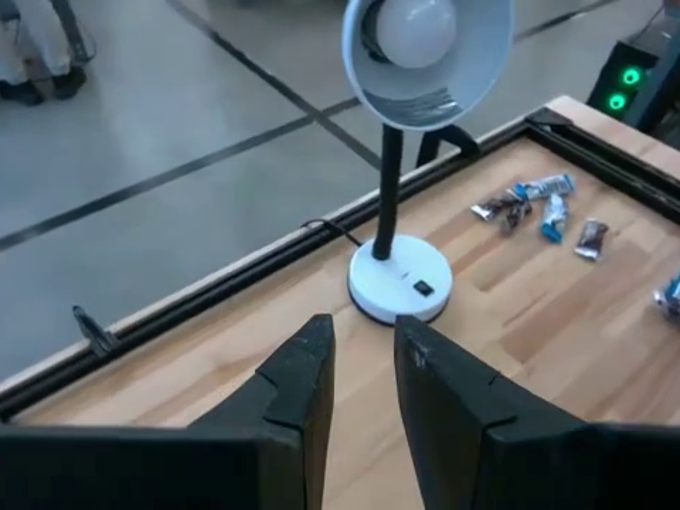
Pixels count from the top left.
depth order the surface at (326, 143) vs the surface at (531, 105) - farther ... surface at (531, 105)
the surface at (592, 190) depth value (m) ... 0.73
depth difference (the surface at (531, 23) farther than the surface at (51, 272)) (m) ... 1.81
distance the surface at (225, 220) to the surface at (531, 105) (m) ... 1.89
